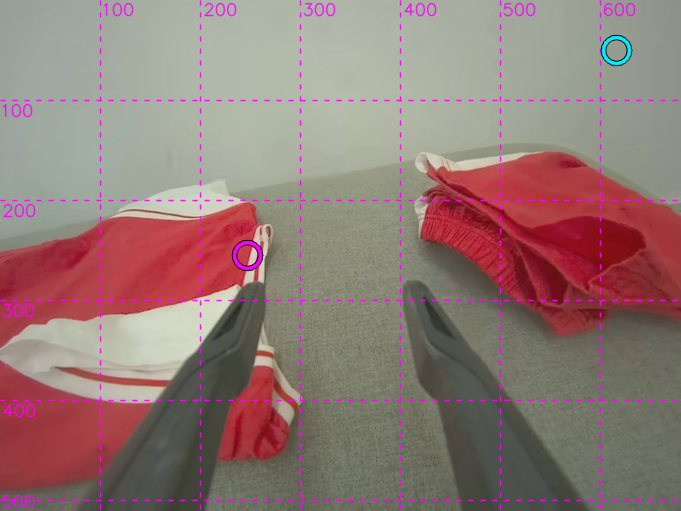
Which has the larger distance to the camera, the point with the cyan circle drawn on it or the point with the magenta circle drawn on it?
point with the cyan circle drawn on it
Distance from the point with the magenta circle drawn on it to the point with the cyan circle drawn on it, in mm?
635
